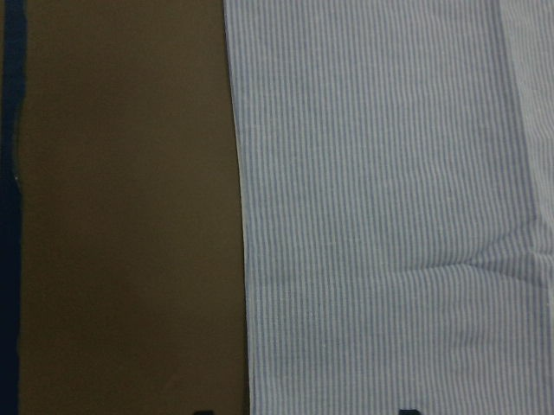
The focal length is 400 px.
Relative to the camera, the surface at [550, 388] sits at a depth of 18.0 centimetres.
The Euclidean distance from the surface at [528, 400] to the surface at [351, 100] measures 15.8 centimetres.
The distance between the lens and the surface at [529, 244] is 18.3 centimetres.
